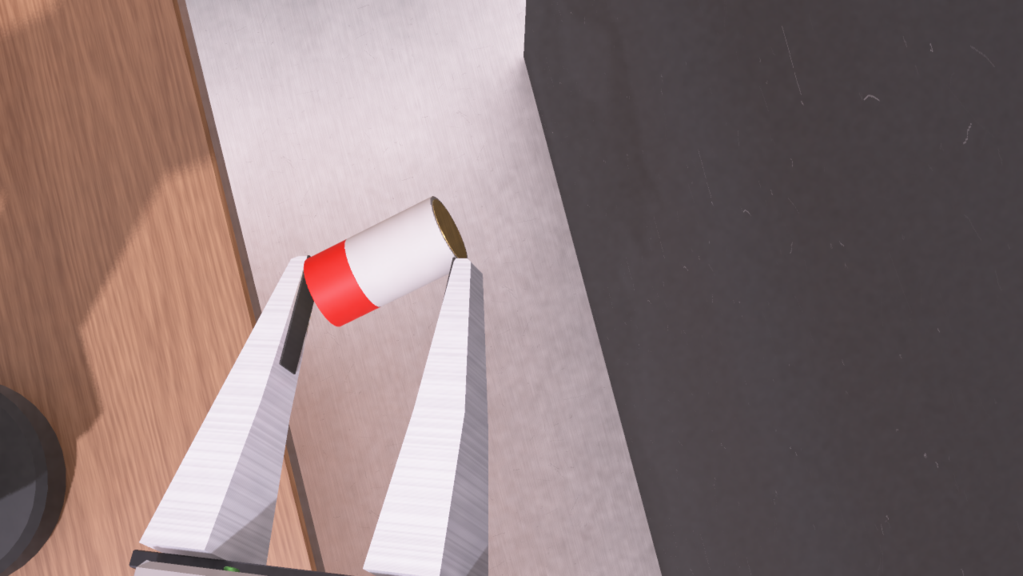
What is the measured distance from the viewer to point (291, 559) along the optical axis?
0.674 meters

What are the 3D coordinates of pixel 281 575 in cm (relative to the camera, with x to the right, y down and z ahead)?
(-7.2, 9.0, 46.6)

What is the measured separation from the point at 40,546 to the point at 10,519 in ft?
0.101

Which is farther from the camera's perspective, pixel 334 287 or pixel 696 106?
pixel 696 106

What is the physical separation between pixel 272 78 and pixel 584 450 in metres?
0.536

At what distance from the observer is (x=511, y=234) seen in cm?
164.3

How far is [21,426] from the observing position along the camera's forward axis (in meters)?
0.645

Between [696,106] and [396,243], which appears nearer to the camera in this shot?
[396,243]

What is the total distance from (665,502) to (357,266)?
897 millimetres

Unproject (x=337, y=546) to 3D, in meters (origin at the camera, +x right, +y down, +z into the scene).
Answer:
(-0.188, 0.278, 1.610)

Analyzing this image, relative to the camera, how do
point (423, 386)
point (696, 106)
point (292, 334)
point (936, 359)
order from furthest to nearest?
1. point (696, 106)
2. point (292, 334)
3. point (423, 386)
4. point (936, 359)

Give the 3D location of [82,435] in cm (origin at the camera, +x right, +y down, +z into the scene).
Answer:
(-19.5, 6.7, 67.9)

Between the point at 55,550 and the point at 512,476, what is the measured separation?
38.19 inches

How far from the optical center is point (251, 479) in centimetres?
48.8

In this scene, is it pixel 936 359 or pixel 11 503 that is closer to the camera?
pixel 936 359

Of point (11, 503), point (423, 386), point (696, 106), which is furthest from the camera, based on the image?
point (696, 106)

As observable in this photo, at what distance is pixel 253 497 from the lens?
0.490 meters

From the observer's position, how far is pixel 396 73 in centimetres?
166.0

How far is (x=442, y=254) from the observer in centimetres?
49.2

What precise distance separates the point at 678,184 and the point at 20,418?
0.360 m

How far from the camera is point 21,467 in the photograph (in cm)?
64.3

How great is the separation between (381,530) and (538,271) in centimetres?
119.8

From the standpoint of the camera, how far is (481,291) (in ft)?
1.615
